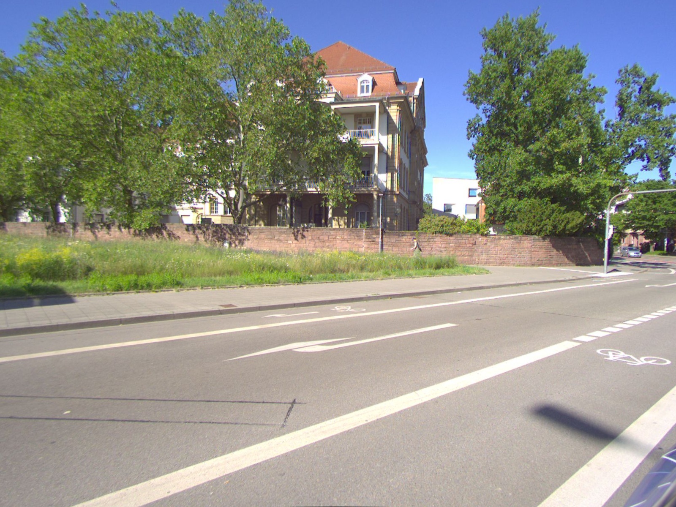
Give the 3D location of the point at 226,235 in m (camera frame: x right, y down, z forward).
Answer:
(-8.71, -1.38, 32.84)

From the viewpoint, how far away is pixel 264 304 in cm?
1008

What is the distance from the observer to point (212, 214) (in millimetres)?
68666

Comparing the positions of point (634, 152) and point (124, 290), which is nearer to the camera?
point (124, 290)

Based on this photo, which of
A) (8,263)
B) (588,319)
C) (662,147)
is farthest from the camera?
(662,147)

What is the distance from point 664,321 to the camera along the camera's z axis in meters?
8.97

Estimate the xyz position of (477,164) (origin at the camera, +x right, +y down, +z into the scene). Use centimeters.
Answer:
(1343, -822, 4022)

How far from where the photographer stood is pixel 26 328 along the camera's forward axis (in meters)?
7.10

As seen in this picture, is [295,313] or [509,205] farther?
[509,205]

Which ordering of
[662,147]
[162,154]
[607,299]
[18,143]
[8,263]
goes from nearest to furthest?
[8,263]
[607,299]
[162,154]
[662,147]
[18,143]

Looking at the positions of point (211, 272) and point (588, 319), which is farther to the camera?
point (211, 272)

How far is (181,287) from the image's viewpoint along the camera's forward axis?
11.7 metres

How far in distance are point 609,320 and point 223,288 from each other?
9687mm

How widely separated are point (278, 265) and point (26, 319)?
29.3ft

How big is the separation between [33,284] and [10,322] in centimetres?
312

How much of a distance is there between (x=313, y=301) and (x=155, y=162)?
2520 centimetres

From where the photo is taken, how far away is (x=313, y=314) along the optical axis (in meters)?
9.46

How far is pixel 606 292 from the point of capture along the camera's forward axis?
590 inches

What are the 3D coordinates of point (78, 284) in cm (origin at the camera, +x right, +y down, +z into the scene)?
(-646, 73, 1049)

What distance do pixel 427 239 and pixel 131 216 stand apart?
24241mm

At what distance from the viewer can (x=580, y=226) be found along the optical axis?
35777 millimetres

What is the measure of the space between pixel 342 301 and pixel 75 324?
6.28 m

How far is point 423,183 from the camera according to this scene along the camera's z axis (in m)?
65.7
